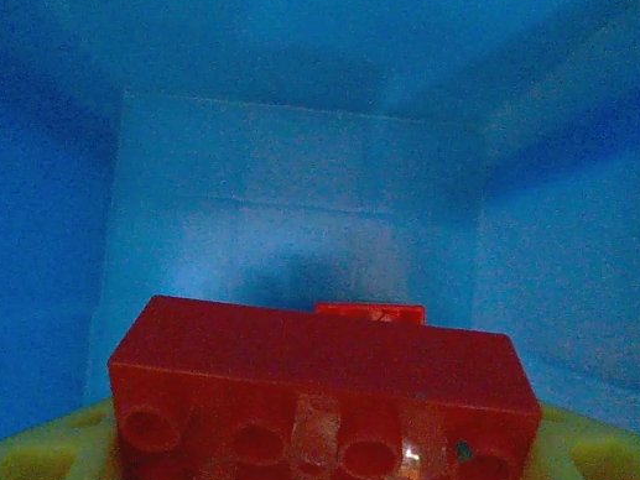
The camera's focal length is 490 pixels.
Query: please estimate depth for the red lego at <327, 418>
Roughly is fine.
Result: Approx. 71 millimetres
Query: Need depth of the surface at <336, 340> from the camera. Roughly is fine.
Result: Approx. 77 millimetres
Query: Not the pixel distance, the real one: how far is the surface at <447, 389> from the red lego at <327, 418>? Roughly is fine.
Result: Approx. 18 millimetres
